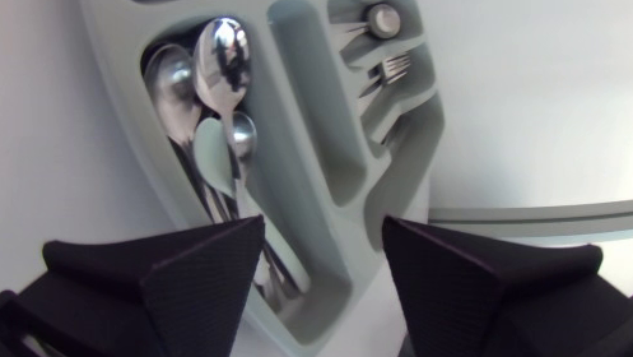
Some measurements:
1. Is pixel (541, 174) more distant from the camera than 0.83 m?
no
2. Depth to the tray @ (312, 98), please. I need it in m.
0.176 m
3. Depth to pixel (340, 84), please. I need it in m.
0.166 m
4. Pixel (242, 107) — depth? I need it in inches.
5.5 in
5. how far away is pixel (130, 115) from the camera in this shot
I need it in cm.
8.2 cm
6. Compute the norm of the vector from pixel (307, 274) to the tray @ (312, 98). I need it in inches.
4.6 in
